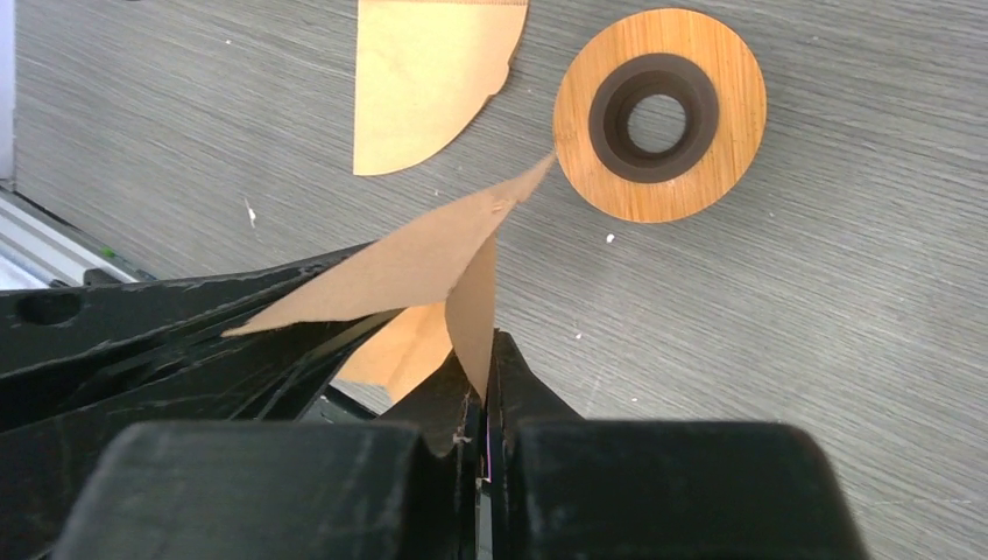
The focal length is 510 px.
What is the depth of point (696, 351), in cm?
28.0
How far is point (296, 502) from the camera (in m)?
0.03
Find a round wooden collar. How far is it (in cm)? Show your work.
Location: (670, 53)
Edges: (554, 116), (766, 116)
Span in the image = 766 − 554 = 212 px
Real span ≈ 9.9 cm
Depth = focal length × real span / span in the image = 510 × 9.9 / 212 = 23.8 cm
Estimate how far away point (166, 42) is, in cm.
39.3
